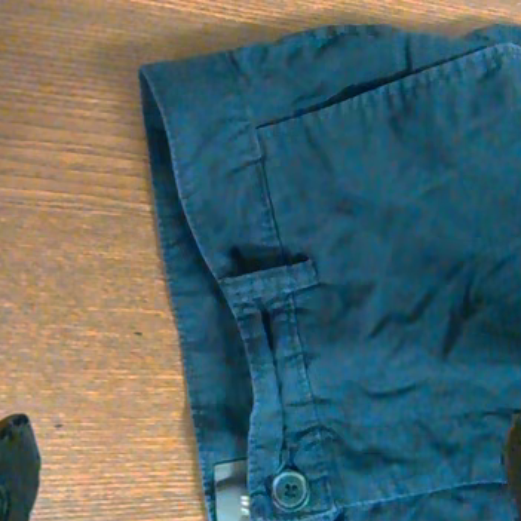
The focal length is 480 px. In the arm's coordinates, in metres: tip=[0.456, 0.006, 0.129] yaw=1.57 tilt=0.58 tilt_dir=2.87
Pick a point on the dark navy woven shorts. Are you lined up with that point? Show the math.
Dark navy woven shorts: at (453, 205)
Spot straight below the gripper: (222, 368)
Gap right in the picture ≈ 0.116 m
Gap up in the picture ≈ 0.083 m
Picture right, in the arm's axes = (cos(yaw), sin(yaw)) = (cos(1.57), sin(1.57)) = (0.001, 1.000)
Picture up, in the arm's axes = (-sin(yaw), cos(yaw)) = (-1.000, 0.001)
Move = gap right × picture right + gap up × picture up = 0.116 × (0.001, 1.000) + 0.083 × (-1.000, 0.001) = (-0.083, 0.116) m
Target = tip + move = (0.456, 0.006) + (-0.083, 0.116) = (0.373, 0.122) m
Distance to move = √((-0.083)² + 0.116²) = 0.143 m
Lined up (within 0.02 m)? 0.143 ≥ 0.02, so no
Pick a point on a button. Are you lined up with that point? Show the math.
Button: at (291, 489)
Spot straight below the gripper: (222, 368)
Gap right in the picture ≈ 0.033 m
Gap up in the picture ≈ -0.054 m
Picture right, in the arm's axes = (cos(yaw), sin(yaw)) = (cos(1.57), sin(1.57)) = (0.001, 1.000)
Picture up, in the arm's axes = (-sin(yaw), cos(yaw)) = (-1.000, 0.001)
Move = gap right × picture right + gap up × picture up = 0.033 × (0.001, 1.000) + (-0.054) × (-1.000, 0.001) = (0.054, 0.033) m
Target = tip + move = (0.456, 0.006) + (0.054, 0.033) = (0.510, 0.039) m
Distance to move = √(0.054² + 0.033²) = 0.063 m
Lined up (within 0.02 m)? 0.063 ≥ 0.02, so no
